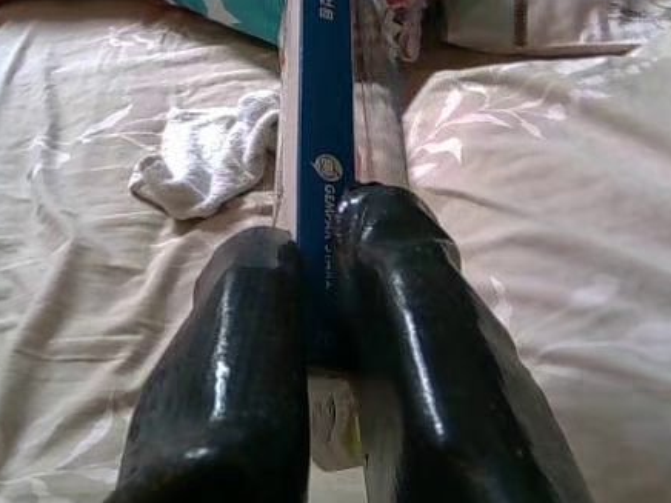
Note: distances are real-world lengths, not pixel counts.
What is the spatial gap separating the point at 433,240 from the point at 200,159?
510mm

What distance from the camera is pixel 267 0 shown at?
623mm

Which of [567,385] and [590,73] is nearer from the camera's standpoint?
[567,385]

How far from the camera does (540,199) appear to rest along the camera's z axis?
1.239 ft

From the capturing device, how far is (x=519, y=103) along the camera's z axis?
443 mm

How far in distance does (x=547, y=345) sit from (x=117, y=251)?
1.164ft

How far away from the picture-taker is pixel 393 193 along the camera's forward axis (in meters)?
0.088

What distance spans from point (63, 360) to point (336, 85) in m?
0.394

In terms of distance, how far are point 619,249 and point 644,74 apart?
169mm

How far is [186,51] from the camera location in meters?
0.726

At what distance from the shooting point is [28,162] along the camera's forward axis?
609mm

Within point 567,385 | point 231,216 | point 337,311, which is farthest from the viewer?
point 231,216

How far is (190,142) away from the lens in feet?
1.922

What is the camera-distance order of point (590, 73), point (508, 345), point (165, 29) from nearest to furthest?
1. point (508, 345)
2. point (590, 73)
3. point (165, 29)

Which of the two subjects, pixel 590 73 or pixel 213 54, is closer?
pixel 590 73

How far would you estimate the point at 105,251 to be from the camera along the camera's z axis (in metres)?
0.512

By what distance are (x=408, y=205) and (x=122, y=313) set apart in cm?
42.5

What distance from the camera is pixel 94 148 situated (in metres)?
0.617

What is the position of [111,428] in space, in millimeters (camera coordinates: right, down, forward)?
(-149, 117, 401)

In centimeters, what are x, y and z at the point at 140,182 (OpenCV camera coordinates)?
(-18.4, -6.5, 56.1)

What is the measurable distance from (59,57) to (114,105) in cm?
15.1

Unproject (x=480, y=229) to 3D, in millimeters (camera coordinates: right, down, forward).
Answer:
(88, -13, 384)

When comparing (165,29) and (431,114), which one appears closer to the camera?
(431,114)
